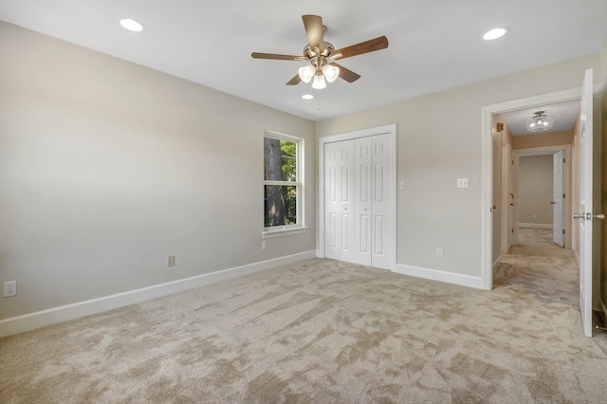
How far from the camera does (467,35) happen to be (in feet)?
7.64

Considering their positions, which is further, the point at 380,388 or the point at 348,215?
the point at 348,215

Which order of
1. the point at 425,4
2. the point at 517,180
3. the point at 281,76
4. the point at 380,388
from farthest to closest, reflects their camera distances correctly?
the point at 517,180 → the point at 281,76 → the point at 425,4 → the point at 380,388

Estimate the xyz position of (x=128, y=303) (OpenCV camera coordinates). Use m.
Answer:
(-1.81, 1.04, 2.82)

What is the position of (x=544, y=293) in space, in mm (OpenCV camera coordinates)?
(2743, 1040, 3107)

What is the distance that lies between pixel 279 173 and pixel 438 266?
9.06 ft

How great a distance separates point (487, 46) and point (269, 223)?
3.43m

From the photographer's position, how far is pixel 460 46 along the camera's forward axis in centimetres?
252

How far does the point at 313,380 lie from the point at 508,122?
560cm

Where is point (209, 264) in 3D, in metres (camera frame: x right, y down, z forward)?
(-1.21, 0.80, 3.52)

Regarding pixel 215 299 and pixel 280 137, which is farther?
pixel 280 137

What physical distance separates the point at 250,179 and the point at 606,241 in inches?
155

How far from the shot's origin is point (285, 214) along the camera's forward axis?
4699 mm

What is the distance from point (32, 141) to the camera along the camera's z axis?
2.32m

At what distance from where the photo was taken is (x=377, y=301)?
2.90 meters

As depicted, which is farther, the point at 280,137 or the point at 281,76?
the point at 280,137

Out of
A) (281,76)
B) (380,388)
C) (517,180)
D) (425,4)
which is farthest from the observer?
(517,180)

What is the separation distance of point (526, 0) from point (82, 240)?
4107 millimetres

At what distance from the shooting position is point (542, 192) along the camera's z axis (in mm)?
8914

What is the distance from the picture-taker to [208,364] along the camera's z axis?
71.4 inches

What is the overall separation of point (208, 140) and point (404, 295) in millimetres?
3015

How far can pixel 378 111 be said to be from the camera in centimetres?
423

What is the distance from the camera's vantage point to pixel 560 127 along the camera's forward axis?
17.6ft
